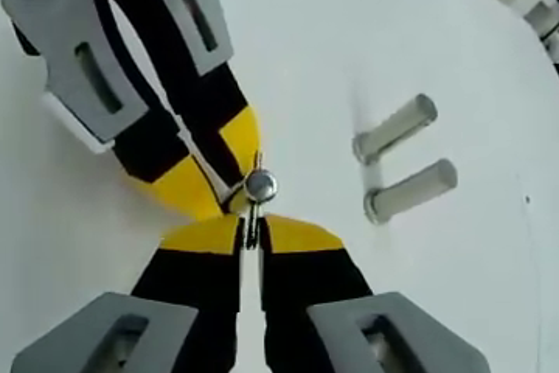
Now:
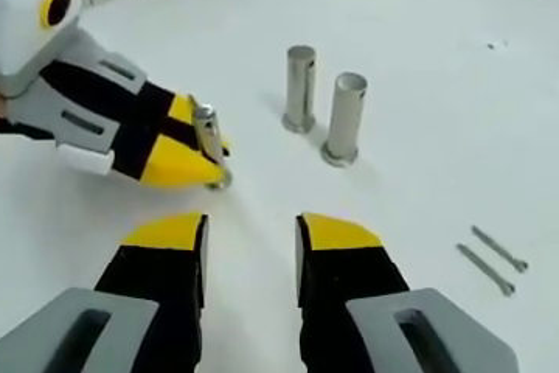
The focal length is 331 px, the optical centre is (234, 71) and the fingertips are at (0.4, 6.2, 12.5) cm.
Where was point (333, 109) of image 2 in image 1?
[411, 177]
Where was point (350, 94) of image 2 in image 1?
[436, 181]
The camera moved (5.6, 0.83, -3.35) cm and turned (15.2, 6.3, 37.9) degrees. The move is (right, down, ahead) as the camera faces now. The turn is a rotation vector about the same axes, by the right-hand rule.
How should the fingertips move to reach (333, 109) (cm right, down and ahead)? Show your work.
In image 1: (411, 177)
Lens distortion: too large to triangulate
Depth by eye ≈ 19.7 cm
Right of the camera ≈ 6.1 cm
Down from the camera ≈ 2.4 cm
Offset = (right, down, depth) - fingertips = (6.1, 2.4, 19.7) - (0.4, 6.2, 12.5) = (5.7, -3.8, 7.2) cm
Is that point where the fingertips would close? no
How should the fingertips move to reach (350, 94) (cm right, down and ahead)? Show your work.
In image 1: (436, 181)
Lens distortion: too large to triangulate
Depth by eye ≈ 18.2 cm
Right of the camera ≈ 6.7 cm
Down from the camera ≈ 1.3 cm
Offset = (right, down, depth) - fingertips = (6.7, 1.3, 18.2) - (0.4, 6.2, 12.5) = (6.3, -4.9, 5.7) cm
Is that point where the fingertips would close? no
